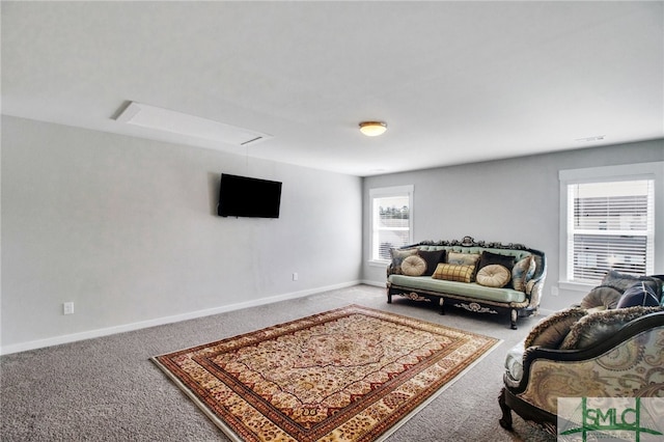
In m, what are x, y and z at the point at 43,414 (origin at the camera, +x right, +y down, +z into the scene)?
(-1.94, 1.30, 2.19)

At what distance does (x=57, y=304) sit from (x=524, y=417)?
4321mm

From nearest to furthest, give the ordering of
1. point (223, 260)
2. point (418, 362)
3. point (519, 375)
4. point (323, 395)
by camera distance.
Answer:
point (519, 375)
point (323, 395)
point (418, 362)
point (223, 260)

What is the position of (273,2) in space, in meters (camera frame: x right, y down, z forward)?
(-0.28, -1.04, 1.55)

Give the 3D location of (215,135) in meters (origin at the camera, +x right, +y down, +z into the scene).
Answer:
(-1.42, -1.04, 3.96)

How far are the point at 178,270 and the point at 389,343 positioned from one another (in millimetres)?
2861

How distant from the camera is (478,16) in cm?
165

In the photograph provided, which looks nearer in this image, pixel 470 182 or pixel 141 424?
pixel 141 424

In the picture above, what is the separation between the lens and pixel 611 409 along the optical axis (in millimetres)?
1593

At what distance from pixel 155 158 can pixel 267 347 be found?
2.74 metres

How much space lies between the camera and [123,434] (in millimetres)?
2004

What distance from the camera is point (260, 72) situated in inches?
90.0

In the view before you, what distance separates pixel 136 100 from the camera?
2.80m

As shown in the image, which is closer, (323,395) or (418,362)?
(323,395)

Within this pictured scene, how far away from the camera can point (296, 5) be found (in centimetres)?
158

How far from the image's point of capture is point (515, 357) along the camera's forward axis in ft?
6.77

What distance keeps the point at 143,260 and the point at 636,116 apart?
5530 millimetres

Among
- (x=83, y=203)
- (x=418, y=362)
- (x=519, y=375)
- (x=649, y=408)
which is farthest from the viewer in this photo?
(x=83, y=203)

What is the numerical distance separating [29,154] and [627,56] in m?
5.09

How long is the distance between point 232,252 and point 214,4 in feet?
12.4

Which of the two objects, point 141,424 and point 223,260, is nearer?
point 141,424

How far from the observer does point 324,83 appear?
2.45 metres

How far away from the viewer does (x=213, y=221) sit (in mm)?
4691
